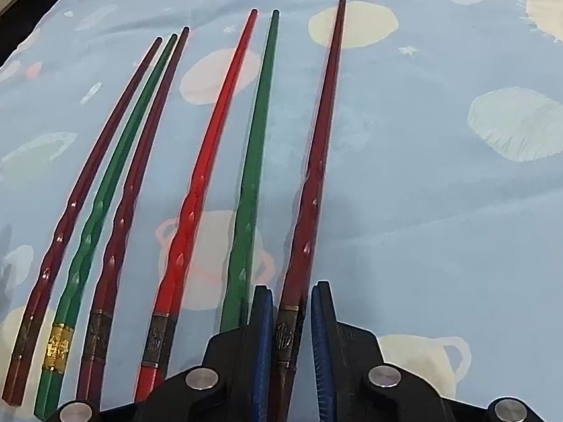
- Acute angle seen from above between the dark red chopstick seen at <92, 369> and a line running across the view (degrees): 79
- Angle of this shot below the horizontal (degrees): 53
